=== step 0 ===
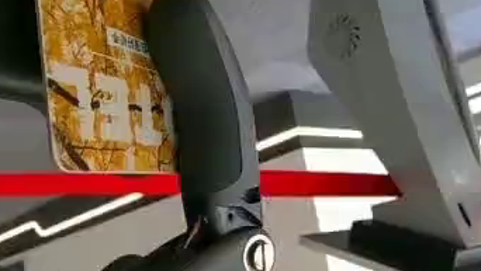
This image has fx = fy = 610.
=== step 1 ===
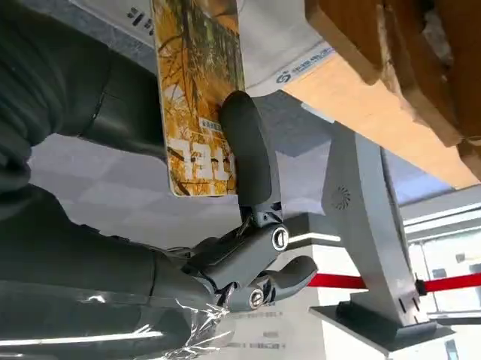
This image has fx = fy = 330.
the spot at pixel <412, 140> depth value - 33 cm
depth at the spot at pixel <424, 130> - 32 cm
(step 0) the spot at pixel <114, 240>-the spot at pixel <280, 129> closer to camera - The spot at pixel <280, 129>
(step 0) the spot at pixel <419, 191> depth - 112 cm
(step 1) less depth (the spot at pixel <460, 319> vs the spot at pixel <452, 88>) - The spot at pixel <452, 88>
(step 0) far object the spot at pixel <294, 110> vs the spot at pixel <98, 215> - The spot at pixel <98, 215>
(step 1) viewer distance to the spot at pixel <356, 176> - 118 cm
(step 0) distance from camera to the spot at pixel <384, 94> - 117 cm
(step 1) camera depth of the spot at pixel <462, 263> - 314 cm
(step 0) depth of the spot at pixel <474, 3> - 261 cm
